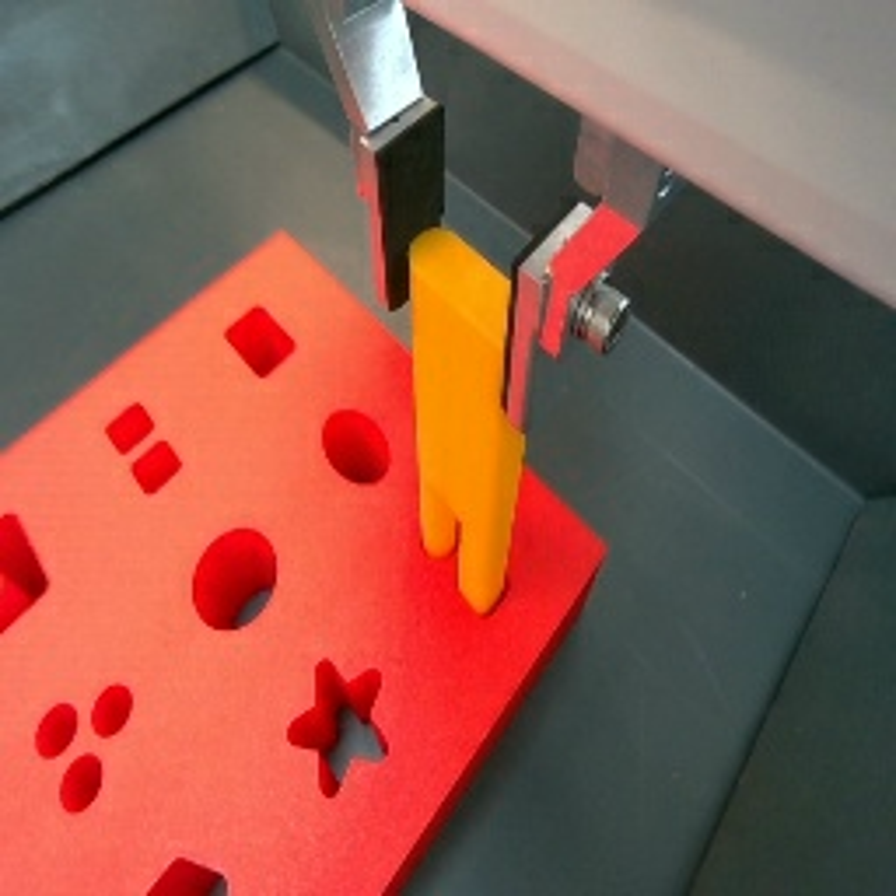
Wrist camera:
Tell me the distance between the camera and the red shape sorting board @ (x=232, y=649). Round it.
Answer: 9 inches
